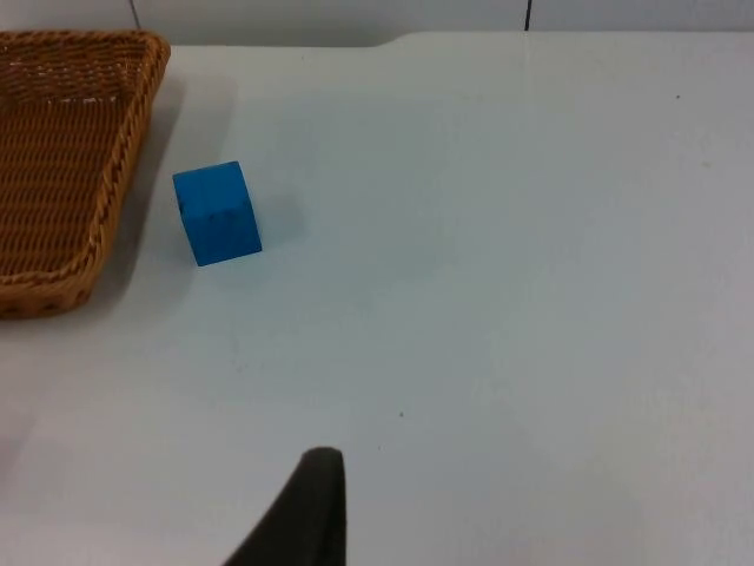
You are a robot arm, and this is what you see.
With 12 o'clock as straight ahead, which is closer to the direction of the woven basket at pixel x=77, y=89 for a viewer in front of the camera looking back at it: 3 o'clock or 9 o'clock? 3 o'clock
A card covers exactly one half of the image, left or right. Which half must it be if the woven basket at pixel x=77, y=89 is showing? right
